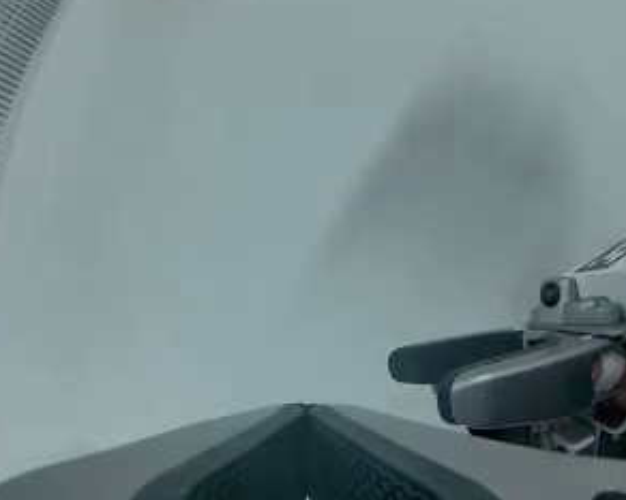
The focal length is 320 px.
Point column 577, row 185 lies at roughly 15.1 inches from the camera.
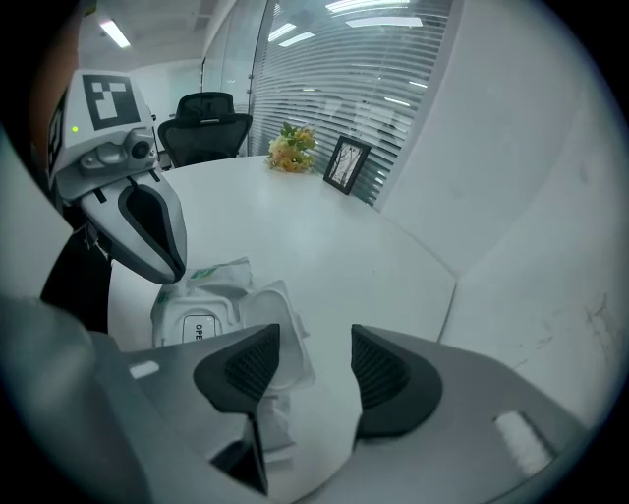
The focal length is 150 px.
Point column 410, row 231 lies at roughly 15.0 inches from the camera.
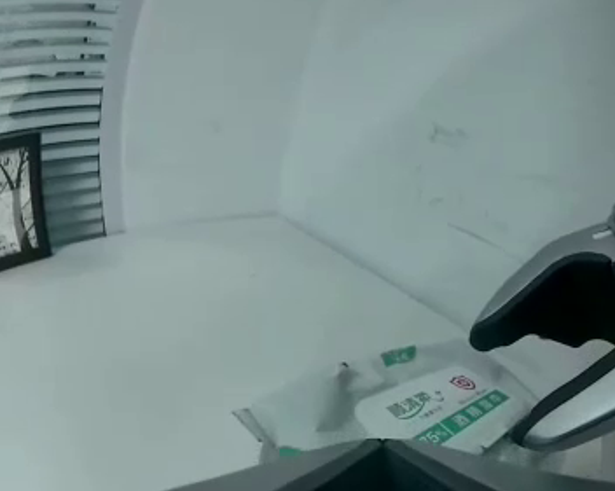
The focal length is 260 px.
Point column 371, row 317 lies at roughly 10.8 inches from the camera.
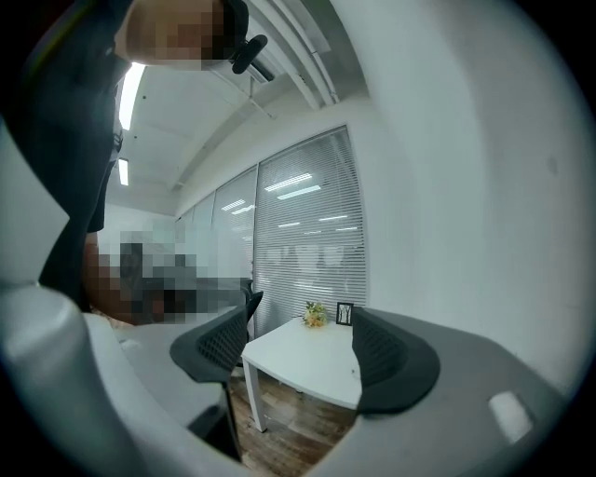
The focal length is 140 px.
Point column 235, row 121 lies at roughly 83.2 inches from the camera.
